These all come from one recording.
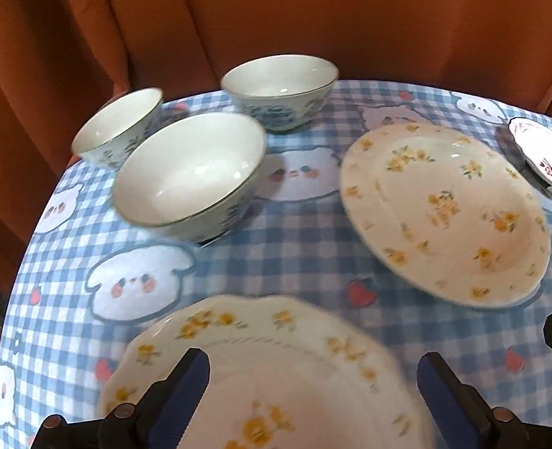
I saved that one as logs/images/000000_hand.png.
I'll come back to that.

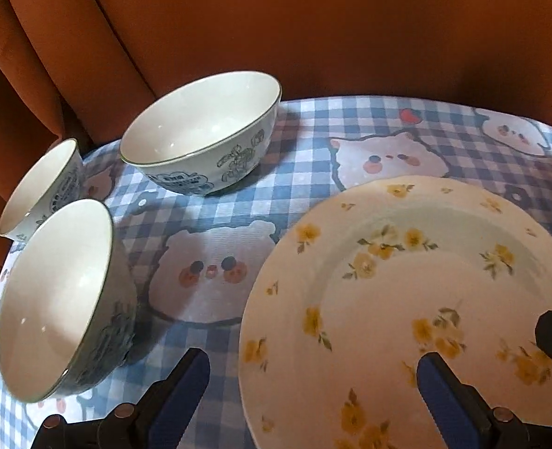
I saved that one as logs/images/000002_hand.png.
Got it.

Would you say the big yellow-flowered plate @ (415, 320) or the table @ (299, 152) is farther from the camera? table
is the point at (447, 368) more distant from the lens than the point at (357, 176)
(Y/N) N
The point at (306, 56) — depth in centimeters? 26.4
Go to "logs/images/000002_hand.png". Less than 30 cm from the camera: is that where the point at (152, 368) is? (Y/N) Y
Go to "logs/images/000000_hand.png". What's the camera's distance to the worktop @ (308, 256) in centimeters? 22.7
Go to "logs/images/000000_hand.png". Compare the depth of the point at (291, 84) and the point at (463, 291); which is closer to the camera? point at (463, 291)
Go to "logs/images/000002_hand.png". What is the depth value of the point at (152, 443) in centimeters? 5.6
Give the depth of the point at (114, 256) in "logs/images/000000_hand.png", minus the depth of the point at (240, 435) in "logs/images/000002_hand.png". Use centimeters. 13.2
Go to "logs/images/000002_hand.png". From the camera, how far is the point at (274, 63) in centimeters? 27.4
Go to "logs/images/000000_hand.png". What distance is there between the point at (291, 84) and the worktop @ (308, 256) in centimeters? 22.6
